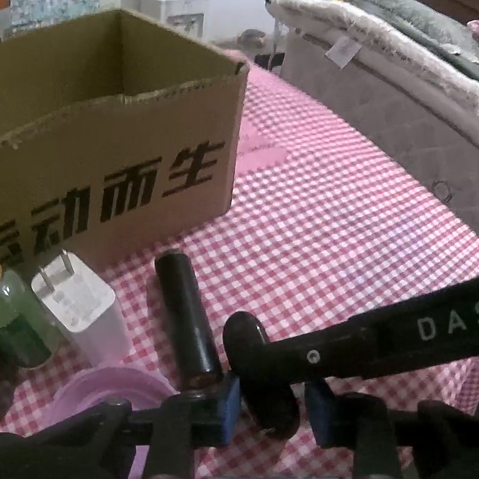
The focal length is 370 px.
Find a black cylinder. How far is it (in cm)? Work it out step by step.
Location: (186, 322)
Edges: (165, 325), (205, 314)
Apparent size = sqrt((205 - 165)^2 + (325 - 314)^2) = 41 px
Real size: about 2.2 cm
Distance from the camera = focal length * real size / apparent size = 370 * 2.2 / 41 = 19.9 cm
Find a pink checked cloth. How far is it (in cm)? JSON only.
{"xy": [327, 232], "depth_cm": 26.2}
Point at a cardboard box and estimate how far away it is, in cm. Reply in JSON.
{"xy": [89, 135], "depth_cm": 13.7}
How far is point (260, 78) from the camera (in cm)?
39.8
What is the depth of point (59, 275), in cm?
15.0
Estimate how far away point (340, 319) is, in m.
0.221
